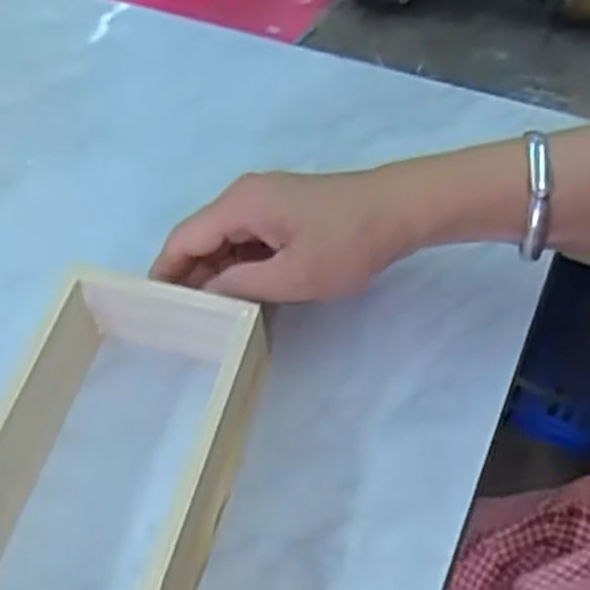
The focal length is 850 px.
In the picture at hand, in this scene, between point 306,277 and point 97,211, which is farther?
point 97,211

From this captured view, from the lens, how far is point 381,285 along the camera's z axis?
46.1 cm

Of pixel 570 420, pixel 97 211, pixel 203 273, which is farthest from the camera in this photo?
pixel 570 420

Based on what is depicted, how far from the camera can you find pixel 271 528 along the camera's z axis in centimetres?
40.4

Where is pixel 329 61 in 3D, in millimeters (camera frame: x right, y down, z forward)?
(23, -155, 556)

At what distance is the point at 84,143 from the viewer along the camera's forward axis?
1.753 ft

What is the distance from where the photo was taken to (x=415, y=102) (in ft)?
1.768

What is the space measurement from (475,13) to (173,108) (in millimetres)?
223

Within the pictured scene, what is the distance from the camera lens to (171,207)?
1.664 ft

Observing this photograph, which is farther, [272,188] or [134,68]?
[134,68]

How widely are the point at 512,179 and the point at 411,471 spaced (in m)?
0.147

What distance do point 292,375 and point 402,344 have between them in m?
0.060

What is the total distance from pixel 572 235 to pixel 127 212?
254 mm

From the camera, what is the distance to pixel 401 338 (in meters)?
0.448

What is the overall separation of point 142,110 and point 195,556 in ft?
0.971

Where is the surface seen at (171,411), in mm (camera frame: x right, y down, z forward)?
(-63, 59, 437)

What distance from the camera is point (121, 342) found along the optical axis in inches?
18.00

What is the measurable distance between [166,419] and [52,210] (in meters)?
0.160

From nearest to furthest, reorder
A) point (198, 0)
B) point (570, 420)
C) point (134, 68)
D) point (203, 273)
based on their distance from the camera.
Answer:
point (203, 273) < point (134, 68) < point (198, 0) < point (570, 420)

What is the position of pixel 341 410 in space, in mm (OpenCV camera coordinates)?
(23, 58, 433)

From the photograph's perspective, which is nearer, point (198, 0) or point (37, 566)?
point (37, 566)

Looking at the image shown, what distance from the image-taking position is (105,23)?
23.12 inches

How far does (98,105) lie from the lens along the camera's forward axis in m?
0.550
